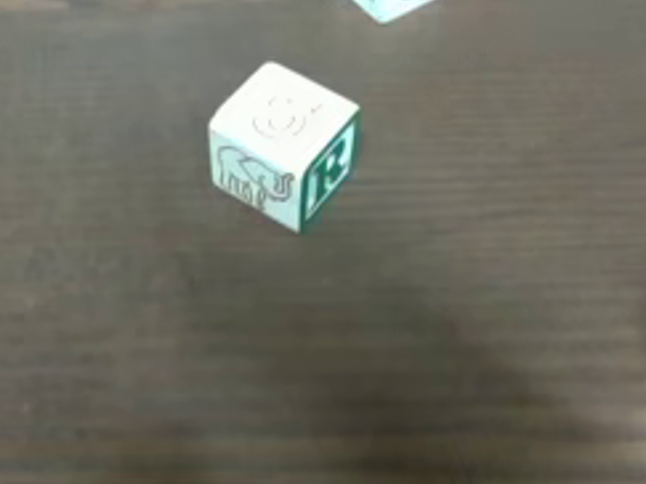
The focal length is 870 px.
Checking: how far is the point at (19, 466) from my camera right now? 20.4 centimetres
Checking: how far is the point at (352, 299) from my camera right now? 23.5 centimetres
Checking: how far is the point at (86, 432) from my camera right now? 21.0 centimetres
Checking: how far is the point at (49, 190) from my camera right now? 24.8 centimetres
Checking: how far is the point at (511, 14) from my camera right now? 30.0 centimetres
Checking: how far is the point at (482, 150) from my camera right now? 26.6 centimetres
